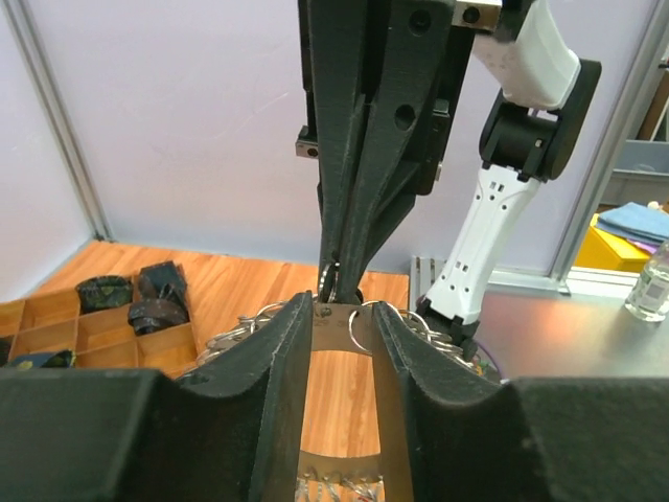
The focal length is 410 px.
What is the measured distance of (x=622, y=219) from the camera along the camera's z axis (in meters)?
1.188

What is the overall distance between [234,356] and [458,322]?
18.13 inches

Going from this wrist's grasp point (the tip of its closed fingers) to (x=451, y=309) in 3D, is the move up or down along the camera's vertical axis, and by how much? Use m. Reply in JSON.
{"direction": "down", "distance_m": 0.050}

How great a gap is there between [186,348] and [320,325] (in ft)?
1.832

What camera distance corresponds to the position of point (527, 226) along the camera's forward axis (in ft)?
2.601

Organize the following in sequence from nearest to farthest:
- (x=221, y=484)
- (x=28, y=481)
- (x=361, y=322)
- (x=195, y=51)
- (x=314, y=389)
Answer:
(x=28, y=481) → (x=221, y=484) → (x=361, y=322) → (x=314, y=389) → (x=195, y=51)

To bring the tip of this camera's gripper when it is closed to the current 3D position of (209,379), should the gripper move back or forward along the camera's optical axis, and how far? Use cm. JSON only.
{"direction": "back", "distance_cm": 7.6}

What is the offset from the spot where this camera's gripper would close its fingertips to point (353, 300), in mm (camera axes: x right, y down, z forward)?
(6, 1, 23)

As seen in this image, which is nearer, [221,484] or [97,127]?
[221,484]

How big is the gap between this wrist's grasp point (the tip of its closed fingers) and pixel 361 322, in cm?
1.8

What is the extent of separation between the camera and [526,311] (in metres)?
0.754

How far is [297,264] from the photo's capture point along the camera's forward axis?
861 mm

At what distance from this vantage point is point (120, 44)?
0.718 metres

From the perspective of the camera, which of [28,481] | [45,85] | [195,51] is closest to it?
[28,481]

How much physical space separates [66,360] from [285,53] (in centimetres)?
58.0

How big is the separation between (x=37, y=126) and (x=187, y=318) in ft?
1.646

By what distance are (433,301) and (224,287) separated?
43.5 centimetres

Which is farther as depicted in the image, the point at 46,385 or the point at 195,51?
the point at 195,51

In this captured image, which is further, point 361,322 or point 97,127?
point 97,127

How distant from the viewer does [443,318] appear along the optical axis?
0.525 metres

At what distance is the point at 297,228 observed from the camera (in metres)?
0.877

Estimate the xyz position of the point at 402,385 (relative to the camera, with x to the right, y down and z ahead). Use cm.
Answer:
(1.2, 2.5, 7.8)

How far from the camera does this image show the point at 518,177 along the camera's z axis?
465 mm

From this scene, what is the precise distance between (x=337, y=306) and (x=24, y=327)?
712 mm

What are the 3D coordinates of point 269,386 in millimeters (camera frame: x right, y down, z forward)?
(-14, 25, 79)

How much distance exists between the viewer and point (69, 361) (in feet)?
1.849

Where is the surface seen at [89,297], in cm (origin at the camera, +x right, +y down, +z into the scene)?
(-41.3, 7.0, 66.4)
